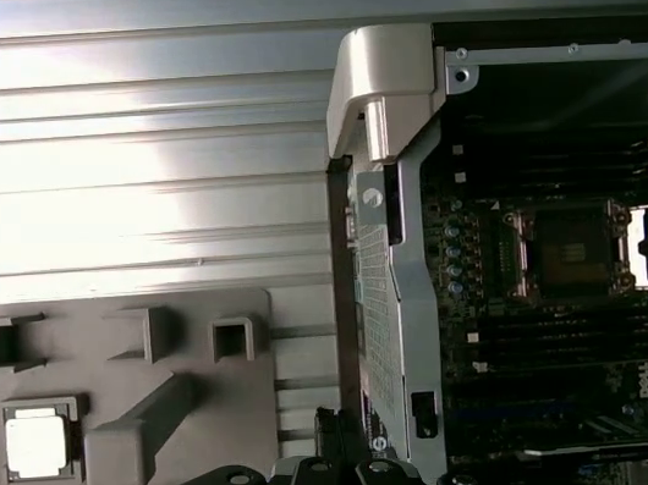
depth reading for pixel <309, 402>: 366 millimeters
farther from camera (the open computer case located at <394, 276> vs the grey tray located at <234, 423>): the grey tray
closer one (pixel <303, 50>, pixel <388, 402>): pixel <388, 402>
